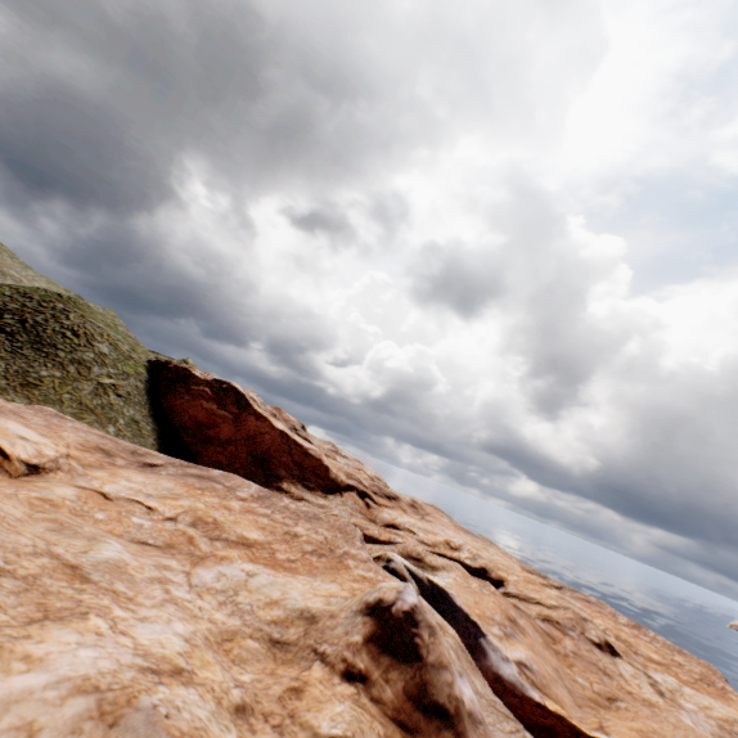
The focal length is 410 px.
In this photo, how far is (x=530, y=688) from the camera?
1858cm

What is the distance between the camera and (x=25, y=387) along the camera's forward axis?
3081 centimetres

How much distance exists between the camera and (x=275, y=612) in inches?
611

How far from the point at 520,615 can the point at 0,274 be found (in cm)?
7517

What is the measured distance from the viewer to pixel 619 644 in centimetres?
4180

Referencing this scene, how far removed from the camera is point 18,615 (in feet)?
32.0

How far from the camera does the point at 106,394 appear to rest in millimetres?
36282

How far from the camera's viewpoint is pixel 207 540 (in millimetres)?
20143

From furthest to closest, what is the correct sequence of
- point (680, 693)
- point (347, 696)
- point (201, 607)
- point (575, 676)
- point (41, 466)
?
point (680, 693) → point (575, 676) → point (41, 466) → point (201, 607) → point (347, 696)

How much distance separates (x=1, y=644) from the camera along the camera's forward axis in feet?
27.0

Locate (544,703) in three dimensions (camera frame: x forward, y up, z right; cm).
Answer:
(1812, -1492, 781)

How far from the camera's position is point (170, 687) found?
9.28 m

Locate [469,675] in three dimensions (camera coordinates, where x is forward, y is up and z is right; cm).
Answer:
(1639, -1232, 406)

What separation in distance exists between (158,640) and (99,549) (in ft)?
17.3

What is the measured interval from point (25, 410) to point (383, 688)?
1031 inches

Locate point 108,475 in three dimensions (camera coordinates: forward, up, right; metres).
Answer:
(23.23, -5.98, -14.53)

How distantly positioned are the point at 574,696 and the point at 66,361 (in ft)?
141

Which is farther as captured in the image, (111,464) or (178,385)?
(178,385)

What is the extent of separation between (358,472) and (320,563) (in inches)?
1252

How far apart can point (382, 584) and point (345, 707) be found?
5246mm

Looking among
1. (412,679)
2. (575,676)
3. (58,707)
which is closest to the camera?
(58,707)

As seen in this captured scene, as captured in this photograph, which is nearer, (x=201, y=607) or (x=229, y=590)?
(x=201, y=607)

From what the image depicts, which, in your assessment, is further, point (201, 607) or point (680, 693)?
point (680, 693)
